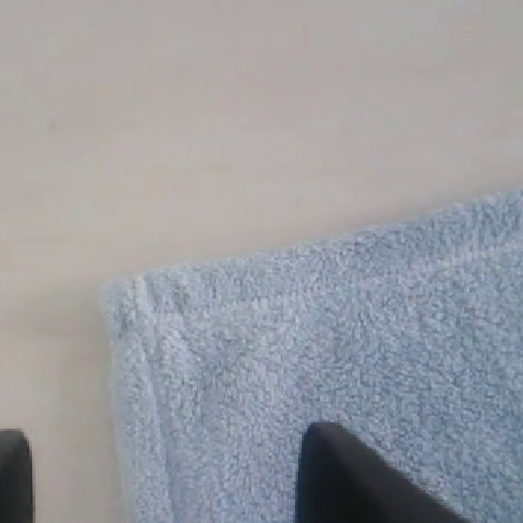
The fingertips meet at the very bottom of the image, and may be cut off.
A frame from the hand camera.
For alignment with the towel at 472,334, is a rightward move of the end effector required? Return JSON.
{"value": true}

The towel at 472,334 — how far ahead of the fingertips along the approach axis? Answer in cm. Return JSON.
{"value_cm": 14.2}

